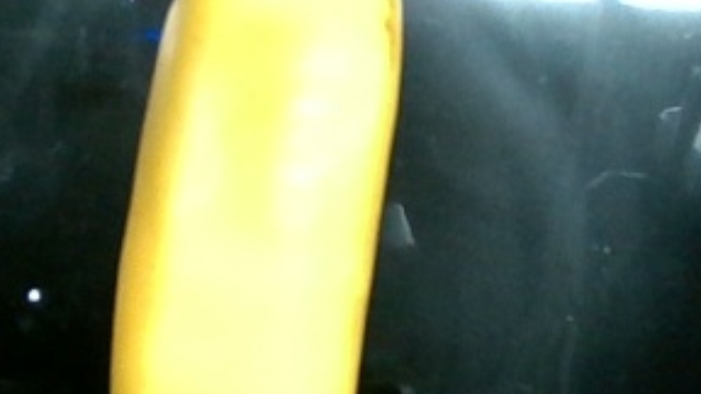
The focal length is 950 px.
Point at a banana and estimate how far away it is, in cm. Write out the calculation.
Location: (249, 244)
Edges: (121, 256), (371, 274)
Size in the image = sqrt((371 - 121)^2 + (274 - 256)^2) = 251 px
Physical size: about 3.5 cm
Depth = focal length * physical size / size in the image = 950 * 3.5 / 251 = 13.2 cm
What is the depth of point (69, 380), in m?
0.164
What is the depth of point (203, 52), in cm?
12.4
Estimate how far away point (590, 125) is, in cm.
16.5
